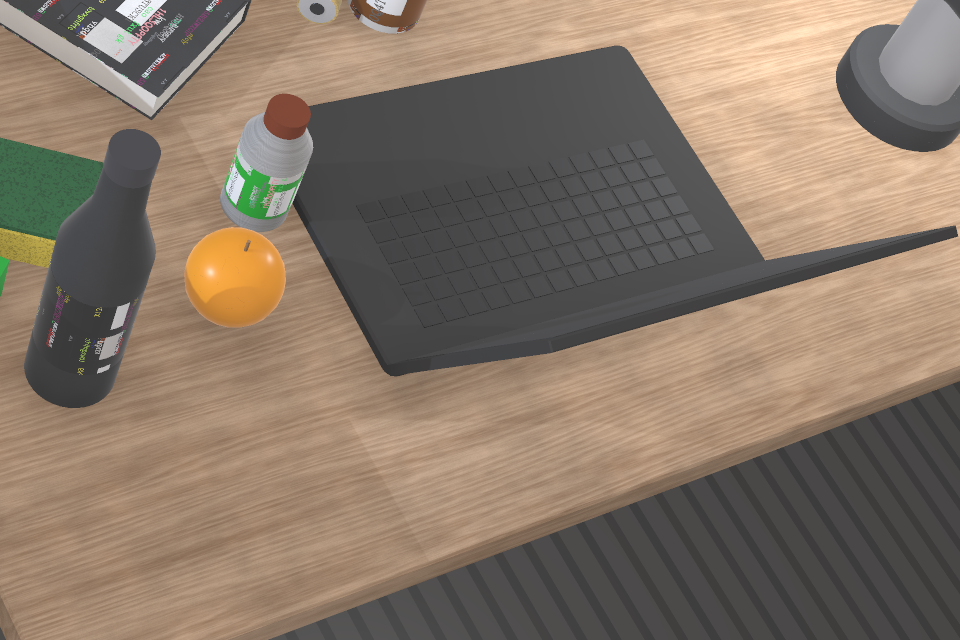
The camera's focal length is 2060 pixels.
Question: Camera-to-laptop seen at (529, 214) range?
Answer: 5.1 ft

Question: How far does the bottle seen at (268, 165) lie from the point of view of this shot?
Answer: 4.6 ft

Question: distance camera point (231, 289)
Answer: 4.5 ft

